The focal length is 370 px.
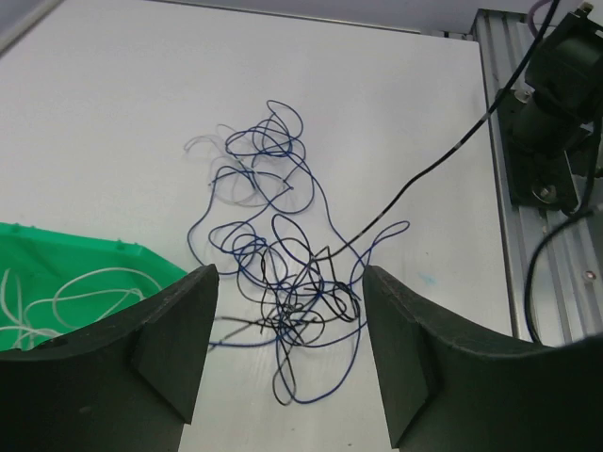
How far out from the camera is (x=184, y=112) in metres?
0.478

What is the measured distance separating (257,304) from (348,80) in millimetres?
354

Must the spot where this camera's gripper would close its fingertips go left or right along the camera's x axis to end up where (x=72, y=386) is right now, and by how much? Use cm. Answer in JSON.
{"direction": "left", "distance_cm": 3.1}

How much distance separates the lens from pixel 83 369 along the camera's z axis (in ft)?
0.198

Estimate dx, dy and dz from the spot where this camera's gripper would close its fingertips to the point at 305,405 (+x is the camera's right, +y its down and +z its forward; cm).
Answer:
(0.7, 12.3, 14.4)

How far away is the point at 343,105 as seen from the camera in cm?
49.3

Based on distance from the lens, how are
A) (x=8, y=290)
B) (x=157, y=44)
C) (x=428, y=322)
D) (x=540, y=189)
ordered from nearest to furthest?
(x=428, y=322) → (x=8, y=290) → (x=540, y=189) → (x=157, y=44)

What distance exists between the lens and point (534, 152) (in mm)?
435

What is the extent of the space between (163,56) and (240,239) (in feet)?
1.144

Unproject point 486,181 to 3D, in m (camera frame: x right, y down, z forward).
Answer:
(0.212, -0.058, 0.426)

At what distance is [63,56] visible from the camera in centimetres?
54.0

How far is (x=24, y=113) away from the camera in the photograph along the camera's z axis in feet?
1.544

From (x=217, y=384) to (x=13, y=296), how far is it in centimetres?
19.1

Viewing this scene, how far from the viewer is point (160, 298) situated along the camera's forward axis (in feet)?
0.344

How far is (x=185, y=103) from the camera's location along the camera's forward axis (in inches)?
19.25

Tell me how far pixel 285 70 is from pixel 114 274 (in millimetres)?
377

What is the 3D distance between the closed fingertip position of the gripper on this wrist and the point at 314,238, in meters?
0.230

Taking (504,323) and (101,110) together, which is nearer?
(504,323)

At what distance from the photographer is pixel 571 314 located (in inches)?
13.36

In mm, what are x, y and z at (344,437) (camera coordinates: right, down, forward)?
(31, 159, 281)

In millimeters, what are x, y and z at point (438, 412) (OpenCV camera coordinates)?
(26, 35, 70)

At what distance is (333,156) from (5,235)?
324 millimetres

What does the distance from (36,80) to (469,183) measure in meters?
0.592

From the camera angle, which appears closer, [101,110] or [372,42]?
[101,110]

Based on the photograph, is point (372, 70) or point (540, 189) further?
point (372, 70)

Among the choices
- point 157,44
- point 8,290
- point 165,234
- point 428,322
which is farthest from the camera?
point 157,44

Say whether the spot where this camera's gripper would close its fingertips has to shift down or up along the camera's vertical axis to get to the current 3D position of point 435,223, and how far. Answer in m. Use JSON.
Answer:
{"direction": "up", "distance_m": 0.024}
